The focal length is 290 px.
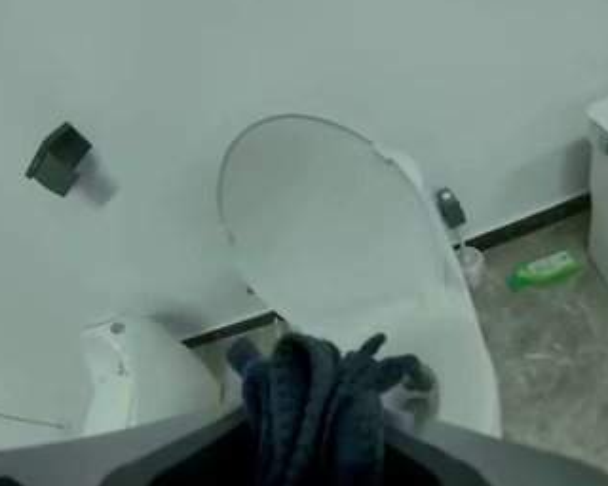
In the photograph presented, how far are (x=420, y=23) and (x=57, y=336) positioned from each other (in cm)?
200.0

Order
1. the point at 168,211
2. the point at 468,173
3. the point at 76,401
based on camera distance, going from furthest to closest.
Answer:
1. the point at 76,401
2. the point at 168,211
3. the point at 468,173

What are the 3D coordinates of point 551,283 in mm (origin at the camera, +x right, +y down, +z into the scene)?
(777, 115, 733)

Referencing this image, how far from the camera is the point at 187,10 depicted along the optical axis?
19.02 inches

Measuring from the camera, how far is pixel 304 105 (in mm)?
634

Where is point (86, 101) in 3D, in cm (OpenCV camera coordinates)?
(-55.2, -37.3, 59.4)

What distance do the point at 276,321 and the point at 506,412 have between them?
3.134 ft

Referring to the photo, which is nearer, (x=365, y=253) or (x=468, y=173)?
(x=365, y=253)

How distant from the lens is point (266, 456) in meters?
0.07

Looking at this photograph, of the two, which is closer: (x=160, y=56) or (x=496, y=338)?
(x=160, y=56)

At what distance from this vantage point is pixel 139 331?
935 mm

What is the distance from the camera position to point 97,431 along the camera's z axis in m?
0.78

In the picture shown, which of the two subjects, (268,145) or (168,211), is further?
(168,211)

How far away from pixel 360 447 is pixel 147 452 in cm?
5.9

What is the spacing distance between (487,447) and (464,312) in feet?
1.63

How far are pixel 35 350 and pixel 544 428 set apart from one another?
2124 millimetres

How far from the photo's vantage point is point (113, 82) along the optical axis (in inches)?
22.50

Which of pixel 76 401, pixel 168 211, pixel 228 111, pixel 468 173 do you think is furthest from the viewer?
pixel 76 401

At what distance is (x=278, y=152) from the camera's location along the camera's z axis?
0.40m

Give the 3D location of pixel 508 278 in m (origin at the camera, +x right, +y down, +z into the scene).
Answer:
(0.676, 0.107, 0.832)

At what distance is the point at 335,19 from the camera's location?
506 mm

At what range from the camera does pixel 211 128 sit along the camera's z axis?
2.198ft

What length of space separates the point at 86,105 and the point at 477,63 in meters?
0.95
